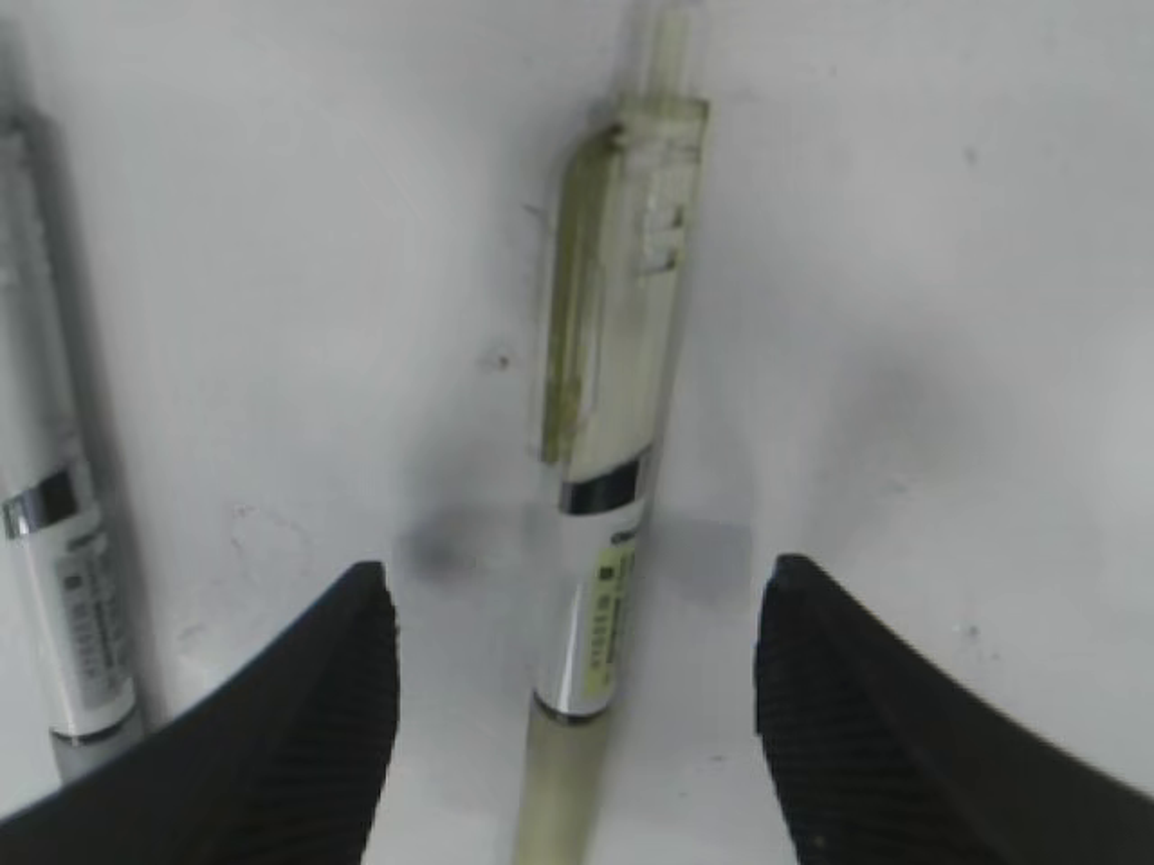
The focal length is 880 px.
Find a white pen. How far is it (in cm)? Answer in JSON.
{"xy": [631, 179], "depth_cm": 10.1}
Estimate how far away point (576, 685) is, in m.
0.125
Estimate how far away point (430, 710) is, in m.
0.139
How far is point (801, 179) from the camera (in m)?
0.109
